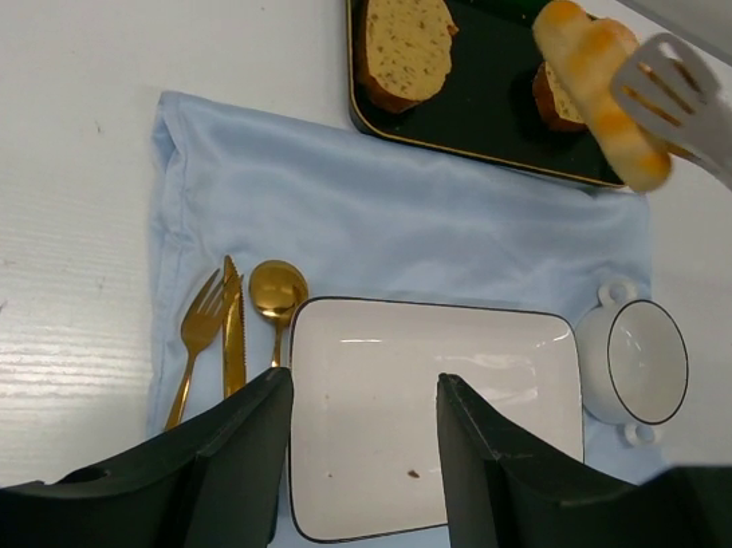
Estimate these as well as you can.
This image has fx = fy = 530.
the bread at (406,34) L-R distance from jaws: 2.2 cm right.
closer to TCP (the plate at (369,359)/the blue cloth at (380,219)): The plate.
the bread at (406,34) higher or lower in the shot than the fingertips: Higher.
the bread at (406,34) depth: 40.4 cm.
